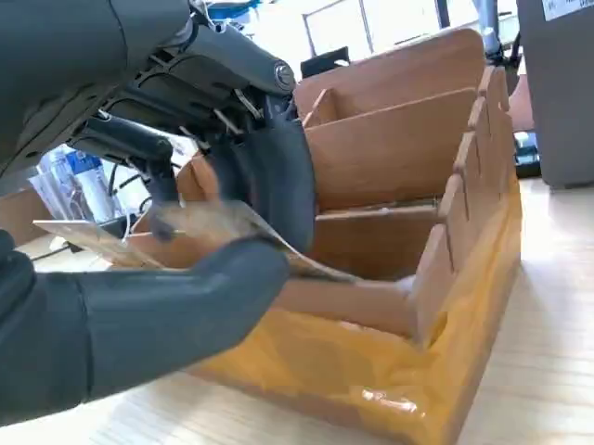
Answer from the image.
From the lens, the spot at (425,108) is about 0.19 metres away.
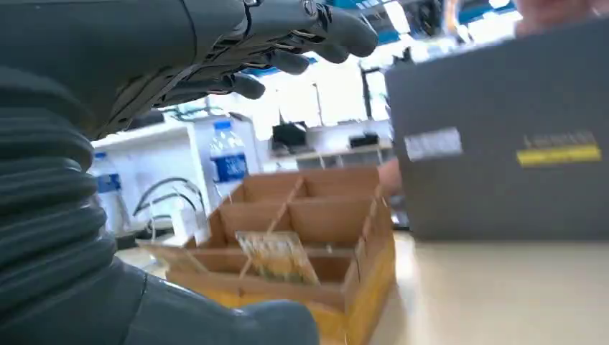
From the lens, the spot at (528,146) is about 0.35 metres away.
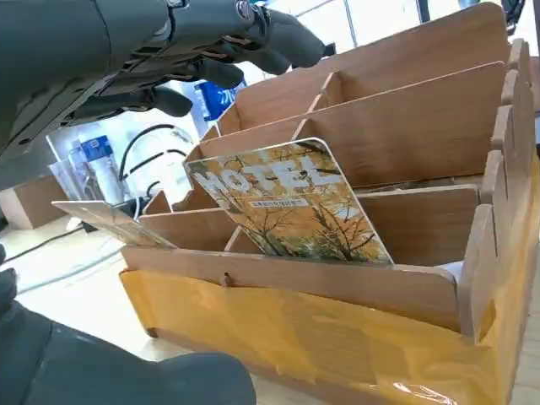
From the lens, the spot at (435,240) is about 0.13 metres away.
